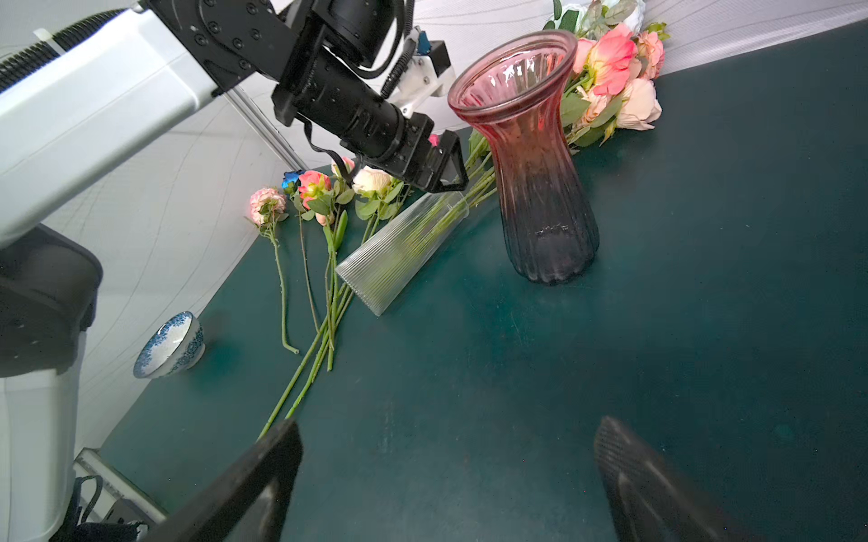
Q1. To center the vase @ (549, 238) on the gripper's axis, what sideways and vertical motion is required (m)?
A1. right 0.104, then down 0.024

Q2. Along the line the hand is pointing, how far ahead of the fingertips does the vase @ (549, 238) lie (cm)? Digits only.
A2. 22.2

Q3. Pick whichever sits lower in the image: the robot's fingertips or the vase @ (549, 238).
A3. the robot's fingertips

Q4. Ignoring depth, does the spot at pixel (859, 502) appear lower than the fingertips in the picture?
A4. yes

